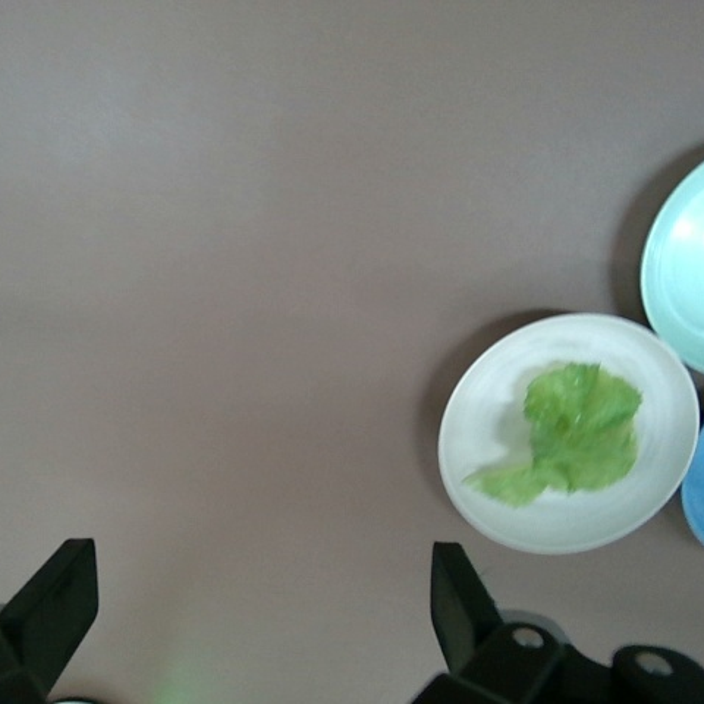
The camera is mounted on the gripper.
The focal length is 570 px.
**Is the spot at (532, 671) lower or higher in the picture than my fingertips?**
Lower

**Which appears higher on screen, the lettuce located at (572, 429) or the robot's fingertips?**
The lettuce located at (572, 429)

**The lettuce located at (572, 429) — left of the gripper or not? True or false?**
False

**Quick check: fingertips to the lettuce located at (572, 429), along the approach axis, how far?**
About 0.338 m

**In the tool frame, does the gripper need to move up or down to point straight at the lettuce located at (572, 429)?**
Down

